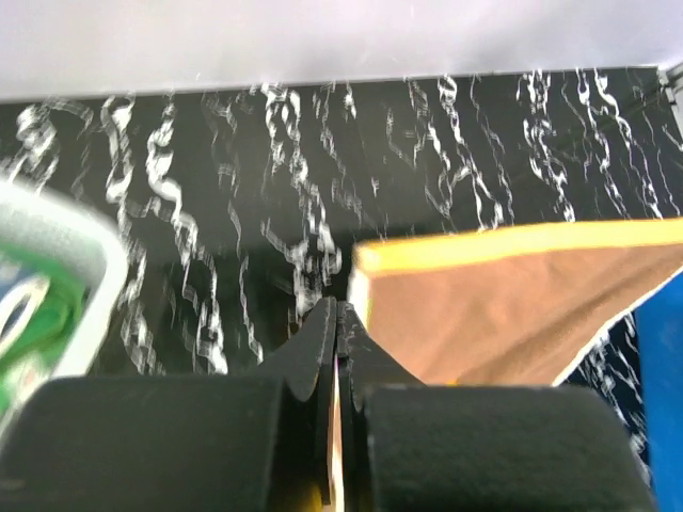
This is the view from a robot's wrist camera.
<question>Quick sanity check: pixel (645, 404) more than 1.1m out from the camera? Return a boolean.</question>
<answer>False</answer>
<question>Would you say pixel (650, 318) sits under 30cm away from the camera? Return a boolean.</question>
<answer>False</answer>
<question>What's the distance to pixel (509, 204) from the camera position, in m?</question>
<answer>0.51m.</answer>
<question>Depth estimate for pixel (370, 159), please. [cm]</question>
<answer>47cm.</answer>
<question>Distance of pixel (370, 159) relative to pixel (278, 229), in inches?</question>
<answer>5in.</answer>
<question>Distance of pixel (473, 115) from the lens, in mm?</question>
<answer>523mm.</answer>
